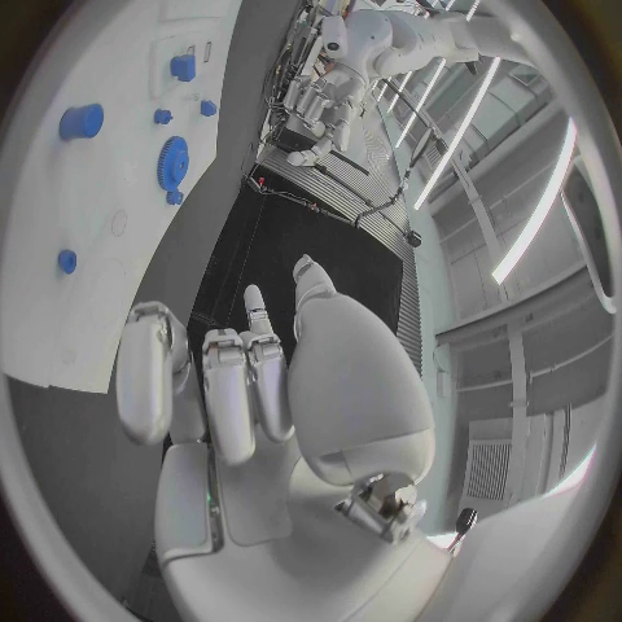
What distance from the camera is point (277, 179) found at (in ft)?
3.010

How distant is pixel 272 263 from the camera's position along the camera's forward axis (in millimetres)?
928

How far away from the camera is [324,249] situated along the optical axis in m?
1.072

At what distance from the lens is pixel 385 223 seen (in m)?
1.533

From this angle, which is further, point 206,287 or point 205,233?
point 206,287

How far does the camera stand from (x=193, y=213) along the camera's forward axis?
0.301 meters

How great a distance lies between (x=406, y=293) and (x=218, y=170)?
1643mm

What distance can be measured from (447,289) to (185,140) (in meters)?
2.965

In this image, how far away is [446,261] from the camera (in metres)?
2.302

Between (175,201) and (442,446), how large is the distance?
8.296 feet

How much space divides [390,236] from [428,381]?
4.006 feet

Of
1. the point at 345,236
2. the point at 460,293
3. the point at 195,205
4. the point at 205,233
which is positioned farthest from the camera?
the point at 460,293

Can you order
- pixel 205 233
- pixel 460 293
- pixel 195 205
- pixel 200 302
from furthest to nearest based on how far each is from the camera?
pixel 460 293 > pixel 200 302 > pixel 205 233 > pixel 195 205

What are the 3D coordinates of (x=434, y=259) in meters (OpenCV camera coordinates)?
(1.866, -0.580, 2.067)

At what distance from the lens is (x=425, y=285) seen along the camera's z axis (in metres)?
1.749

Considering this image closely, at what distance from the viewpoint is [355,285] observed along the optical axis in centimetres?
113.9

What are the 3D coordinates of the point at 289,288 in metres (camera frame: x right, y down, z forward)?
(-0.084, -0.095, 0.949)

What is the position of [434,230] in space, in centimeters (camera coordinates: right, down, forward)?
(222.9, -110.4, 239.5)

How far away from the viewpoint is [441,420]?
1.445m

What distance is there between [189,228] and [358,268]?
1.055m

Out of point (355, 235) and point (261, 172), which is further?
point (355, 235)

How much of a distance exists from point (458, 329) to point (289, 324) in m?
1.761
